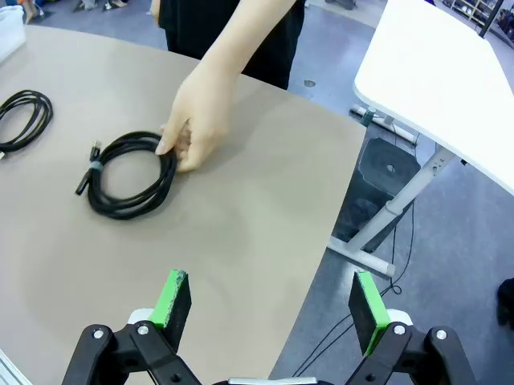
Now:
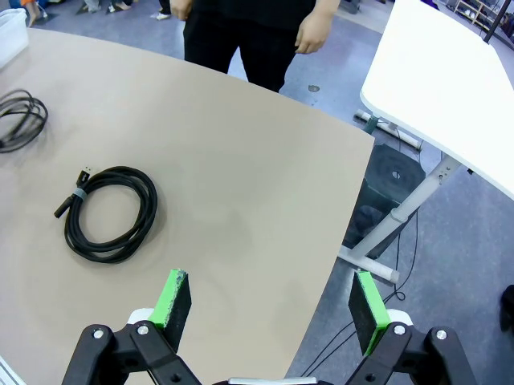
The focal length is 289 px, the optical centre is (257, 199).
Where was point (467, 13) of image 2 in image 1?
[463, 9]
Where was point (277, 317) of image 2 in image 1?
[269, 302]
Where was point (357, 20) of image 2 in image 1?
[353, 16]
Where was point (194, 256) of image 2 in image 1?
[187, 242]
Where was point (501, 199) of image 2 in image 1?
[498, 193]
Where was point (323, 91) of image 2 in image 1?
[318, 86]
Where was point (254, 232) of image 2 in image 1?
[245, 218]
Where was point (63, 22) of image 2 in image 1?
[59, 20]
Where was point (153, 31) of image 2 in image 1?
[149, 27]
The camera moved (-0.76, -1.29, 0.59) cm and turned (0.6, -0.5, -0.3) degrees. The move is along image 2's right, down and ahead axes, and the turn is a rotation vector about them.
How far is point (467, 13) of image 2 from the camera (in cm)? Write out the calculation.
Match in image 1: (463, 9)
Lens distortion: too large to triangulate
Estimated depth ≈ 341.4 cm
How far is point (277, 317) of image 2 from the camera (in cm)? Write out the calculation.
Match in image 1: (269, 302)
Lens distortion: too large to triangulate
Estimated depth ≈ 31.2 cm
